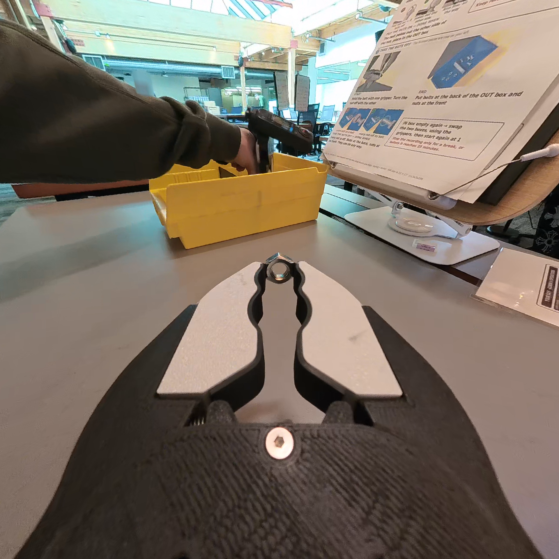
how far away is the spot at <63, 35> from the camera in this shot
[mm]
Looks like 4579mm.
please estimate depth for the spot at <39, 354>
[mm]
That's 213mm.
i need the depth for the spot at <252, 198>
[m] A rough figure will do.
The spot at <252, 198> sits about 0.38m away.
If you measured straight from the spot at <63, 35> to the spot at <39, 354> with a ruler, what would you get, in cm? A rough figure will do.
Close to 764cm.
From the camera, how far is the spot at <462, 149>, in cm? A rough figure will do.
That's 25cm.
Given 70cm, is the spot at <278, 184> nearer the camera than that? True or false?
True
